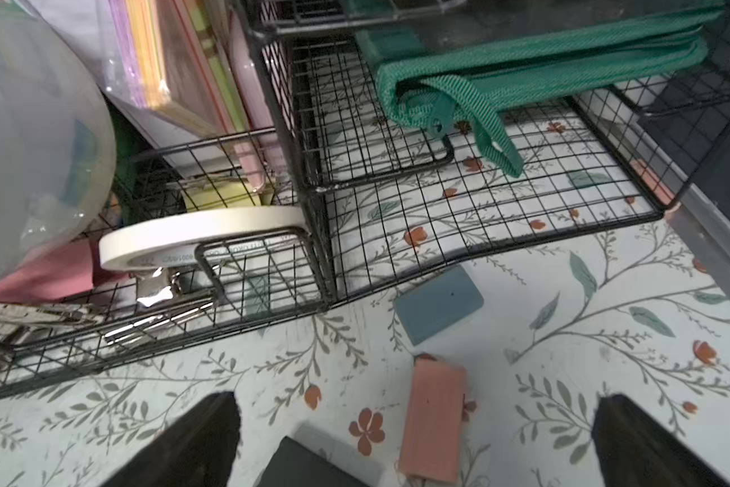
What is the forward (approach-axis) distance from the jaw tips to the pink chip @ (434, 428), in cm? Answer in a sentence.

The pink chip @ (434, 428) lies ahead of the gripper tips, along the gripper axis, by 4.3cm.

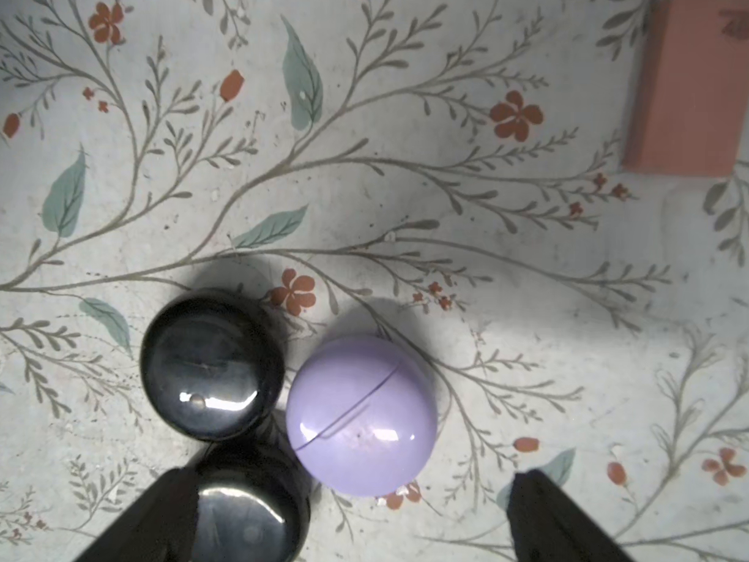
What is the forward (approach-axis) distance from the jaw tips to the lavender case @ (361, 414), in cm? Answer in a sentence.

The lavender case @ (361, 414) lies ahead of the gripper tips, along the gripper axis, by 3.0cm.

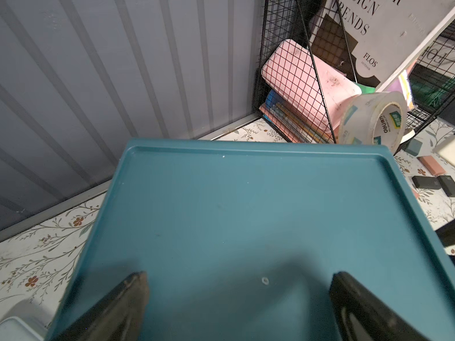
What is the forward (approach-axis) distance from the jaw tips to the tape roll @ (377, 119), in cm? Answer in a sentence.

The tape roll @ (377, 119) lies ahead of the gripper tips, along the gripper axis, by 23.0cm.

